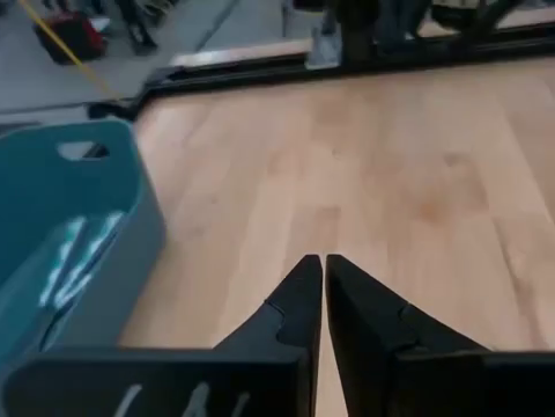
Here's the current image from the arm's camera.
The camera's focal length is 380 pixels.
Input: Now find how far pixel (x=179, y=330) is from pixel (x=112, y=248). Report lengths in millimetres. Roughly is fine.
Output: They're about 88 mm apart.
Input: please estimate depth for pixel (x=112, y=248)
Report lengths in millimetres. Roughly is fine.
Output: Close to 301 mm.
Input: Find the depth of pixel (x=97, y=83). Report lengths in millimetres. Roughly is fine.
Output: Approximately 2975 mm.
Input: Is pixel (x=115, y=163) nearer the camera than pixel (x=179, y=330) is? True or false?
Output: False
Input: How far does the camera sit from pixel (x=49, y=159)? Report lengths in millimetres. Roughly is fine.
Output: Maybe 404 mm.
